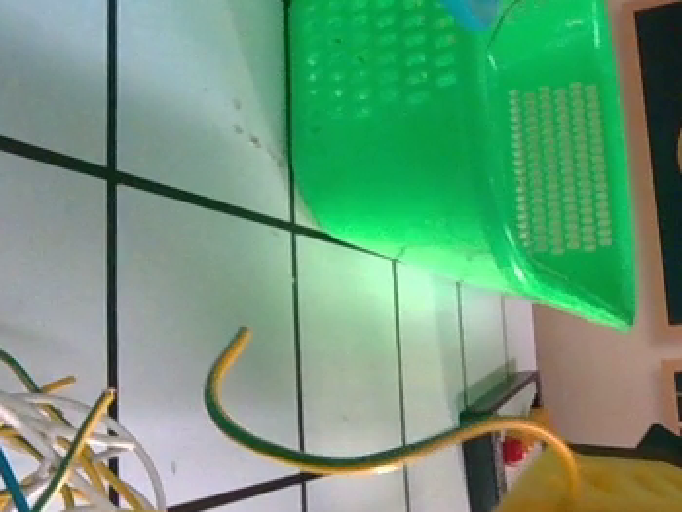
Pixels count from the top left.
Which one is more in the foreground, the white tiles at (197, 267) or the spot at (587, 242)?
The white tiles at (197, 267).

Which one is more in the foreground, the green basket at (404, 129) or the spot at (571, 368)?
The green basket at (404, 129).

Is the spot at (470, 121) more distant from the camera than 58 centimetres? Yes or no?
No.

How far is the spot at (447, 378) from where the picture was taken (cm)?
45.9 centimetres.

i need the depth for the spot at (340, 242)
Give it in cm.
35.7 centimetres.

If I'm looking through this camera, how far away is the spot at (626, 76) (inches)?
28.4 inches.

